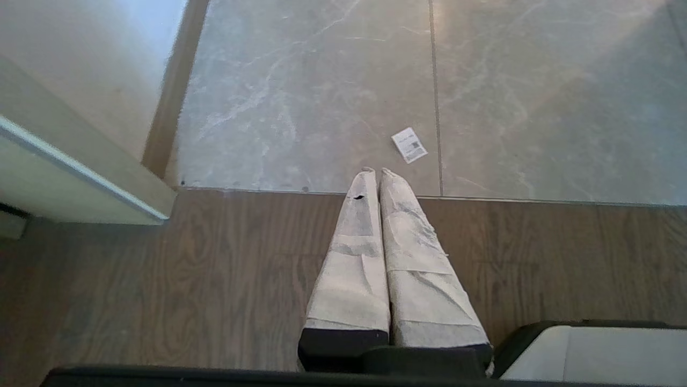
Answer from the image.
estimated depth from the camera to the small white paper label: 78.6 cm
